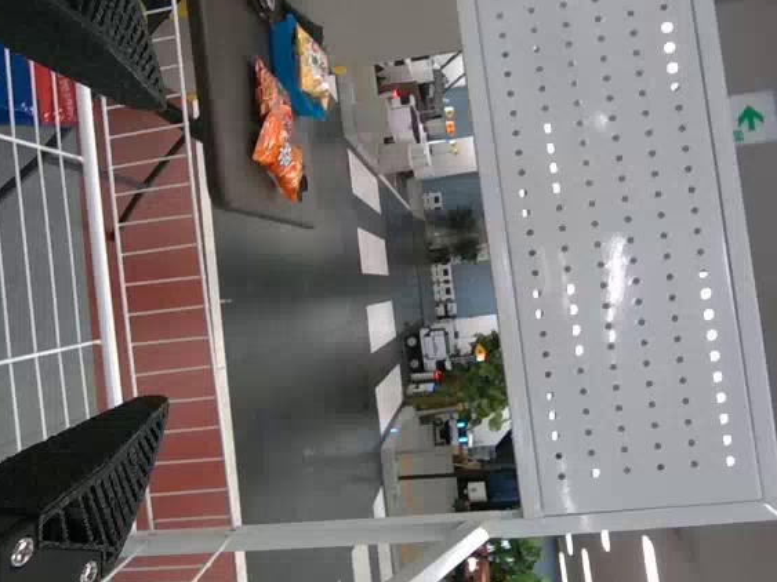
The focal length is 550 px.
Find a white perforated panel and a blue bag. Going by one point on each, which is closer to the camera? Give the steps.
White perforated panel: pixel (616, 225), depth ≈ 41.4 cm
Blue bag: pixel (304, 99), depth ≈ 167.4 cm
Compare the depths: 41.4 < 167.4
Closer to the camera: white perforated panel
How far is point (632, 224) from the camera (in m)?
0.412
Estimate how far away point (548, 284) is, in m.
0.420
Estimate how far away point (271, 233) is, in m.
3.657
